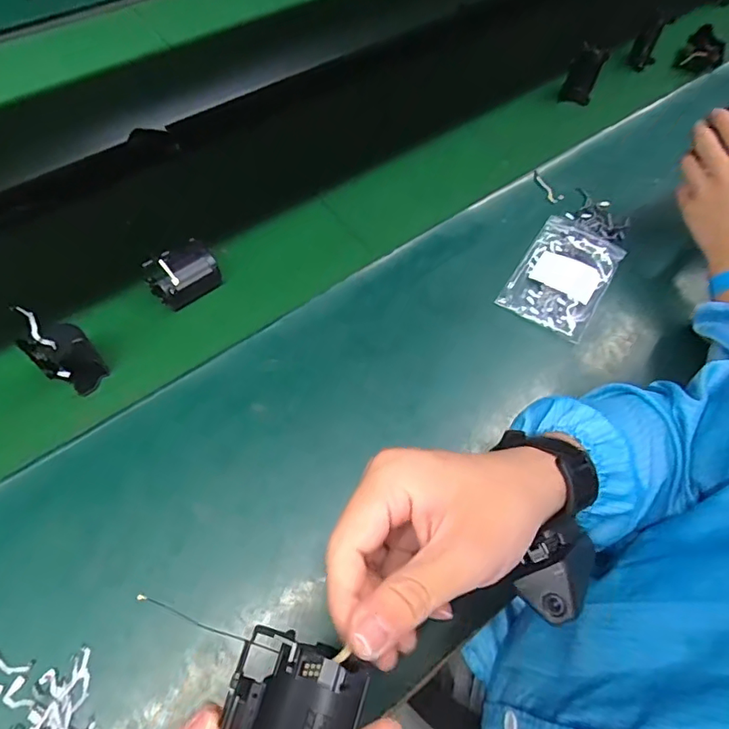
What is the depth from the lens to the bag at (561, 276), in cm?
57.5
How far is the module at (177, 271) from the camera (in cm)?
53.6
